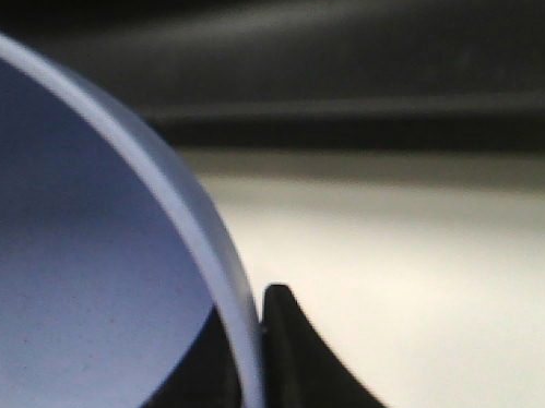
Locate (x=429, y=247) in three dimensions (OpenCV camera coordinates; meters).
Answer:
(0.100, 0.027, 0.346)

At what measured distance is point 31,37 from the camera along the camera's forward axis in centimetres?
45.8

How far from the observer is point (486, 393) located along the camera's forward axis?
0.341m

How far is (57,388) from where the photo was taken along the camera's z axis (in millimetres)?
149

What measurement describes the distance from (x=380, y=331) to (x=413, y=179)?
106 mm

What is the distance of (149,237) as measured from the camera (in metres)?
0.137

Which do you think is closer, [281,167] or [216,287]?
[216,287]

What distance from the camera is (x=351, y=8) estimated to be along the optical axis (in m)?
0.312

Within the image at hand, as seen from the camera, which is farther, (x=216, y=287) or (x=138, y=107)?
(x=138, y=107)

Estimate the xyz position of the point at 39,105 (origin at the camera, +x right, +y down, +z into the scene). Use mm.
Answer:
(-54, -23, 122)

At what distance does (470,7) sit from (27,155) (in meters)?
0.235

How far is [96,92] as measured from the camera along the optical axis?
0.096 meters

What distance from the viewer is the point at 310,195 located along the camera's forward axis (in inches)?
15.14

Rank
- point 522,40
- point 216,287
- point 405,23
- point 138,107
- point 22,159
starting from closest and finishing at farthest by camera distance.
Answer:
1. point 216,287
2. point 22,159
3. point 522,40
4. point 405,23
5. point 138,107

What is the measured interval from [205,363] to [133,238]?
6.2 centimetres

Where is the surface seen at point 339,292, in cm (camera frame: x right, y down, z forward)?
(4.7, 6.3, 38.3)

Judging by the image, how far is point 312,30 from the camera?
0.322 meters

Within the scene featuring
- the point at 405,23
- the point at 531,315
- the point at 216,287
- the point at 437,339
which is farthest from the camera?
the point at 437,339

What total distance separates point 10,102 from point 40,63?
0.144 ft

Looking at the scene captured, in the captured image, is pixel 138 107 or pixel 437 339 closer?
pixel 437 339

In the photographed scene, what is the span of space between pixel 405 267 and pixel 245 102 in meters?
0.150

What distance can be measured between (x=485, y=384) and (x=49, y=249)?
0.291m

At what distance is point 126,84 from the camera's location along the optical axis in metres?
0.391
